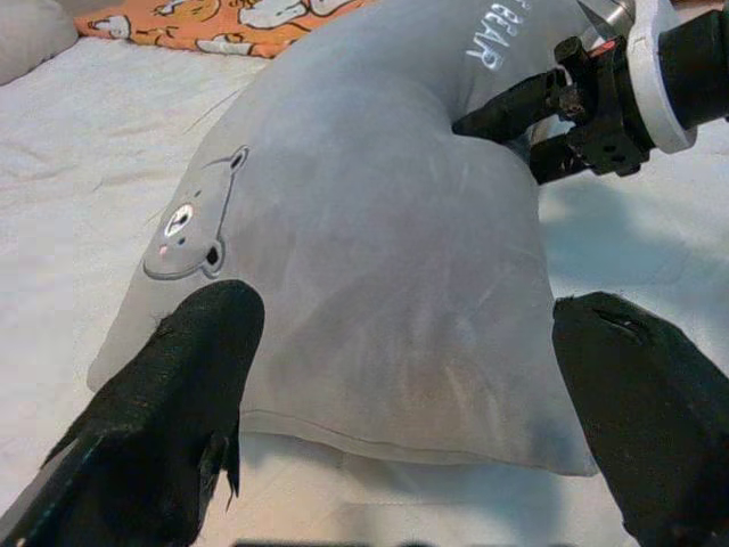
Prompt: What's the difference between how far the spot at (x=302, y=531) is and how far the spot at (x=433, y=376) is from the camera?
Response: roughly 2.8 in

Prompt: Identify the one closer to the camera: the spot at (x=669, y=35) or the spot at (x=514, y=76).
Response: the spot at (x=669, y=35)

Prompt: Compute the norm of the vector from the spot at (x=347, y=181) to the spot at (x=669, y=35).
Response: roughly 6.5 in

